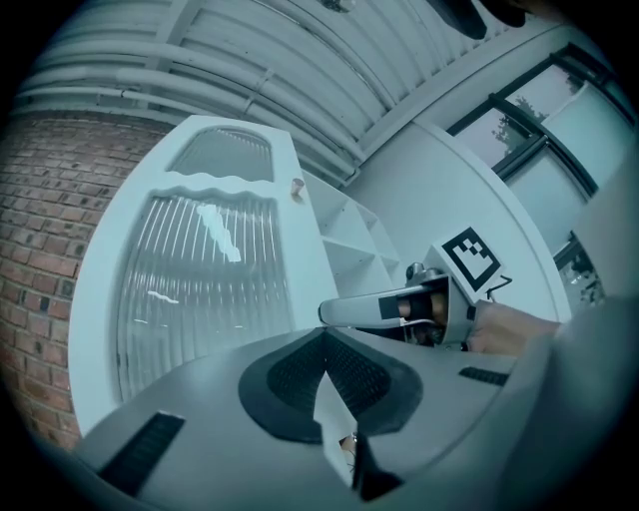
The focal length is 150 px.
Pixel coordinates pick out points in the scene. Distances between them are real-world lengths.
The spot at pixel (x=313, y=144) and the spot at pixel (x=405, y=195) sit about 816 mm from each other.
In the comparison between the spot at pixel (x=313, y=144) and the spot at pixel (x=333, y=169), the closer to the camera is the spot at pixel (x=313, y=144).
The distance of the spot at pixel (x=358, y=128) from the spot at pixel (x=449, y=279) is about 1734 mm.
Comparing how far the spot at pixel (x=449, y=279) and the spot at pixel (x=401, y=125) are from the camera, the nearer is the spot at pixel (x=449, y=279).
